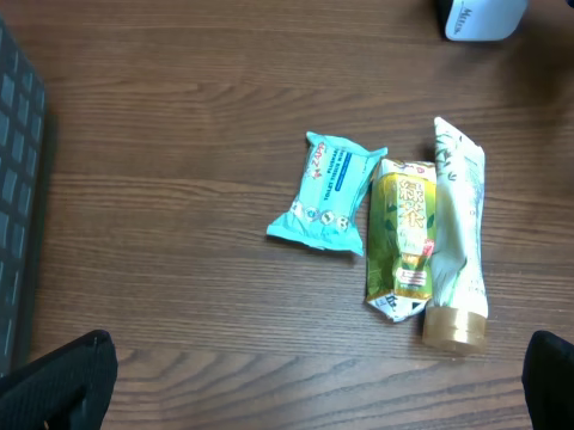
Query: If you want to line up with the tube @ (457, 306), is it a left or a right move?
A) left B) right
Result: B
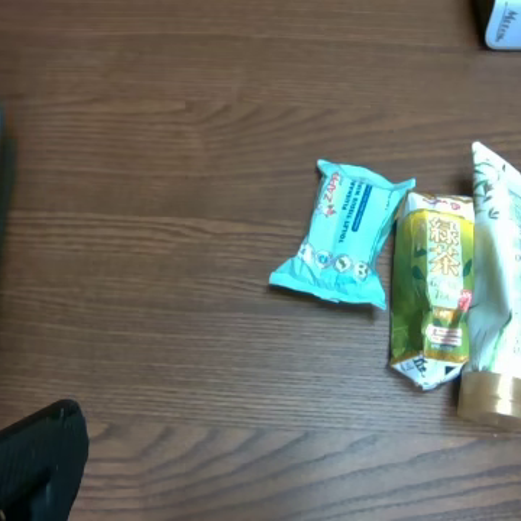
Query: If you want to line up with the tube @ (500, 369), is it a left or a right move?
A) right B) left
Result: A
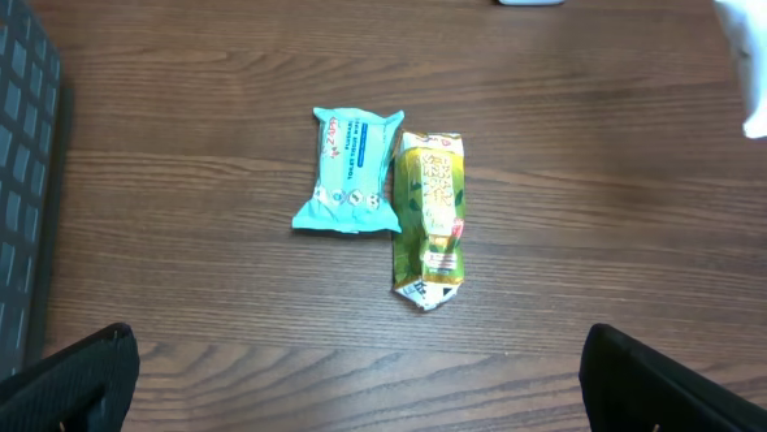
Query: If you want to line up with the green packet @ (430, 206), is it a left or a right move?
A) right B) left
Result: A
